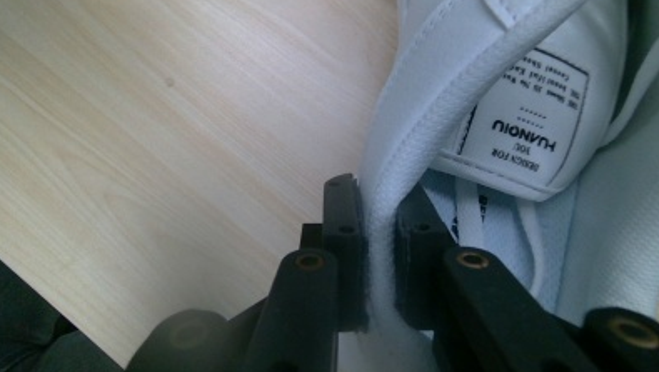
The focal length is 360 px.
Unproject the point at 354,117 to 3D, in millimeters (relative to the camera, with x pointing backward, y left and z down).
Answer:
(-234, -16, -44)

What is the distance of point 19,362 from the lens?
0.35m

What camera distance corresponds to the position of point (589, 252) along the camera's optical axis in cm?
16.6

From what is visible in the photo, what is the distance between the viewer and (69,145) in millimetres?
235

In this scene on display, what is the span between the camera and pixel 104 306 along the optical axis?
225 millimetres

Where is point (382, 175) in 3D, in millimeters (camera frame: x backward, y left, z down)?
(-91, -13, -3)

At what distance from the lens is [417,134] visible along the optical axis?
0.09 metres

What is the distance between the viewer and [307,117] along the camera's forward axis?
23.4cm

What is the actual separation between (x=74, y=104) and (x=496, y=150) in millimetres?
258

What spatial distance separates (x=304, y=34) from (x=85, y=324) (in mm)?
228

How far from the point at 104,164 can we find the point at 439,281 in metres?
0.23

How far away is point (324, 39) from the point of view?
0.24 metres

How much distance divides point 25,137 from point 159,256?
0.12m

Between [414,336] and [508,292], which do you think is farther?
[414,336]

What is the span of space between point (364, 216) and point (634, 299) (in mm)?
137

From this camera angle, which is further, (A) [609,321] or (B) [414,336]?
(B) [414,336]

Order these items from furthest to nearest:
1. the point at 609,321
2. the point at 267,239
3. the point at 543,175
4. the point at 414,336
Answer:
1. the point at 267,239
2. the point at 543,175
3. the point at 414,336
4. the point at 609,321

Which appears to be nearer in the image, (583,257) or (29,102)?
(583,257)

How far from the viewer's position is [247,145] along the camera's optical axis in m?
0.23

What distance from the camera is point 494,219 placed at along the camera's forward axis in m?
0.19

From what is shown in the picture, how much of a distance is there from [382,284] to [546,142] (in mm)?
126

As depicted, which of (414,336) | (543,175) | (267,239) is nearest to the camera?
(414,336)

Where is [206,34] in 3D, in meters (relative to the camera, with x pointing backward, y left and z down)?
(-0.241, 0.082, -0.101)
